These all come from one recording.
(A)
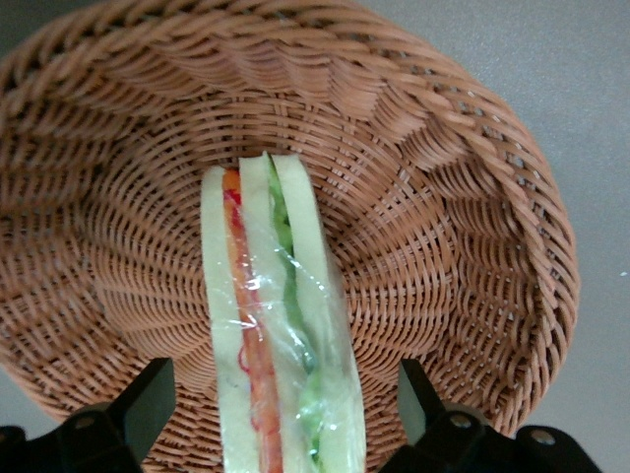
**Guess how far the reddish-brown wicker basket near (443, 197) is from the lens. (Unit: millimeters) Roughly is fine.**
About 187 mm from the camera.

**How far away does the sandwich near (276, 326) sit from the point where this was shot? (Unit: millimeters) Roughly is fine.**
I'd say 143 mm.

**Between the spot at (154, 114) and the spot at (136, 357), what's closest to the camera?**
Going with the spot at (154, 114).

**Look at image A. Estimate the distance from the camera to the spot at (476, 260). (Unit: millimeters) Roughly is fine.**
191 mm or so.

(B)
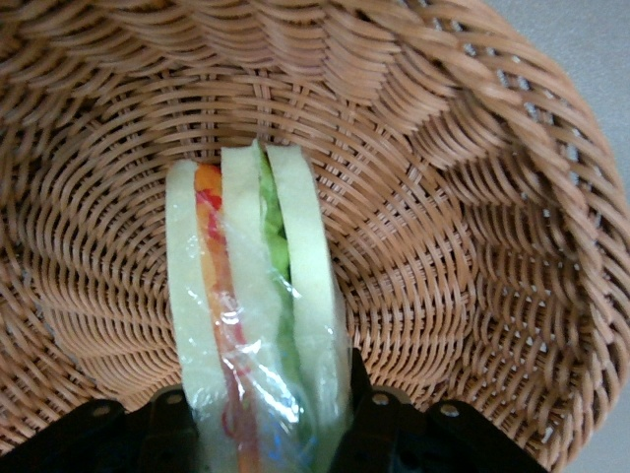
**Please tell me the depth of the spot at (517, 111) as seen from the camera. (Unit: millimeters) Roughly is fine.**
I'd estimate 94 mm.

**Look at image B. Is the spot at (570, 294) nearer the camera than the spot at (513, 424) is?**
Yes

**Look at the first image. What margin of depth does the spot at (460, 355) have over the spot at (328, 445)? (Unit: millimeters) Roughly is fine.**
Roughly 86 mm farther from the camera.

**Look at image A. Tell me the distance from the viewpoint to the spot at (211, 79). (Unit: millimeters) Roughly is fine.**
Approximately 158 mm.

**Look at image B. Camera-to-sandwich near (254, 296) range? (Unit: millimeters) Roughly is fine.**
Maybe 111 mm.

